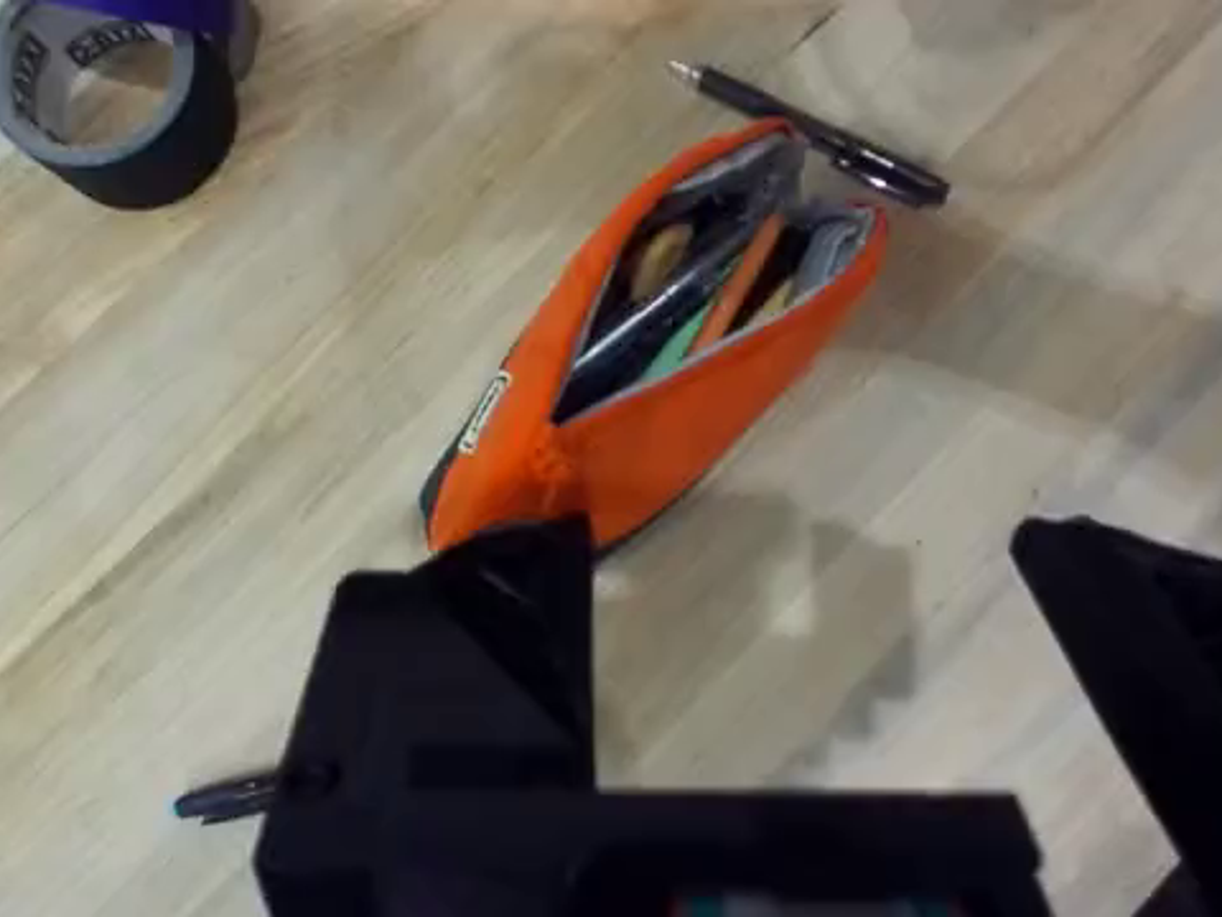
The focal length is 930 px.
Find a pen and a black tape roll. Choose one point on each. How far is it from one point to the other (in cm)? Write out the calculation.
Pen: pixel (882, 166), depth ≈ 43.4 cm
Black tape roll: pixel (138, 174), depth ≈ 40.8 cm
Gap in the image plane ≈ 33.5 cm
Depth gap = 43.4 − 40.8 = 2.6 cm
Total distance = √(gap in the image plane² + depth gap²) = √(33.5² + 2.6²) = 33.6 cm
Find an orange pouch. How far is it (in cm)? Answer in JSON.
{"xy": [604, 462], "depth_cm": 34.5}
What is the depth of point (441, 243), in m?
0.437
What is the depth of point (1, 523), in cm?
42.4
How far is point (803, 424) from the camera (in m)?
0.425
